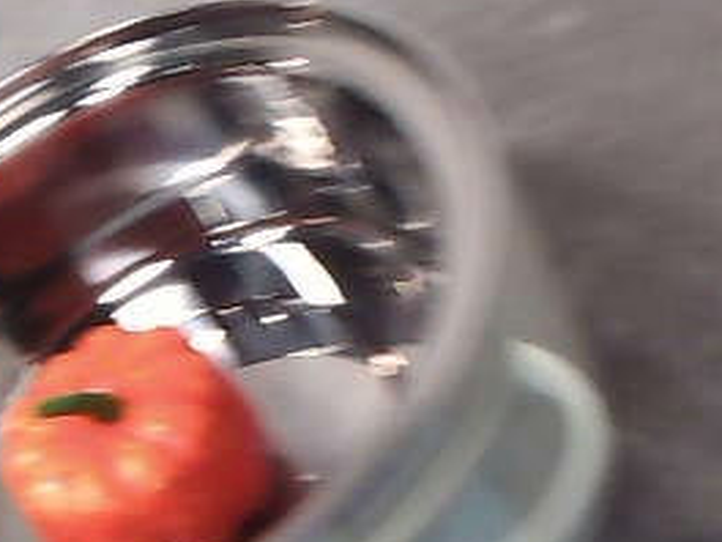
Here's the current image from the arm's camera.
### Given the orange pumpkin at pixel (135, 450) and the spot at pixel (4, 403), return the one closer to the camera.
The orange pumpkin at pixel (135, 450)

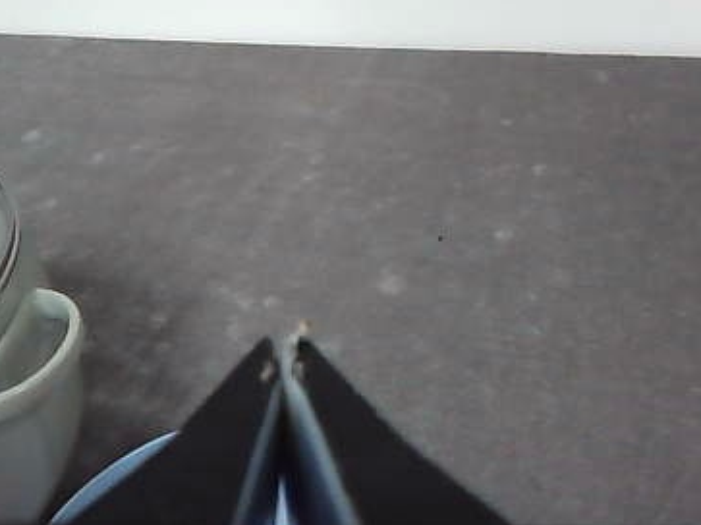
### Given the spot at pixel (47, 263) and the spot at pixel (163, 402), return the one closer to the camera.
The spot at pixel (163, 402)

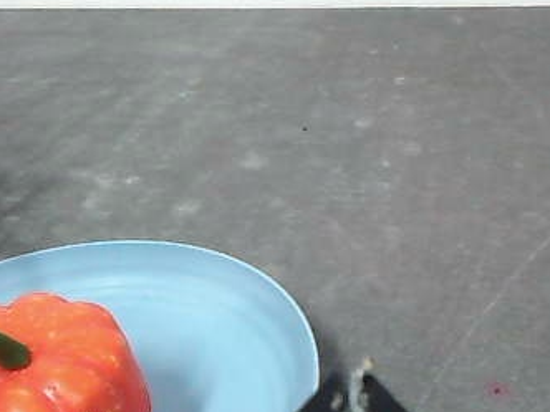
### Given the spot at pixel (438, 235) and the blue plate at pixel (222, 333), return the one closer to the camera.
The blue plate at pixel (222, 333)

